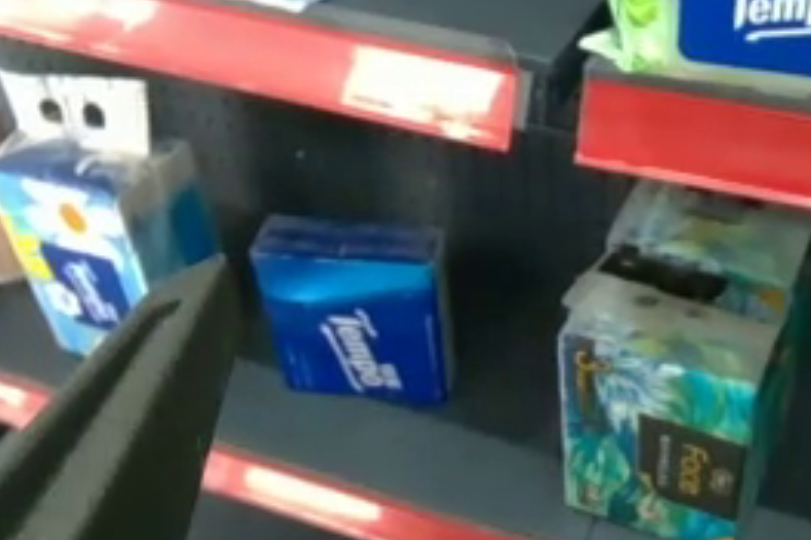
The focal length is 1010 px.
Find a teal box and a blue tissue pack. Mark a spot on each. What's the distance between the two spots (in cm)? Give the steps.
Teal box: at (106, 214), depth ~ 77.7 cm
Blue tissue pack: at (353, 276), depth ~ 77.3 cm
Gap across the image ~ 19.8 cm
Depth gap = 77.7 - 77.3 = 0.4 cm
Total distance = sqrt(gap across the image**2 + depth gap**2) = sqrt(19.8**2 + 0.4**2) = 19.8 cm
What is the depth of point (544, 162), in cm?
88.5
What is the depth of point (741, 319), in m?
0.63
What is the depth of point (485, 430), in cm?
84.0
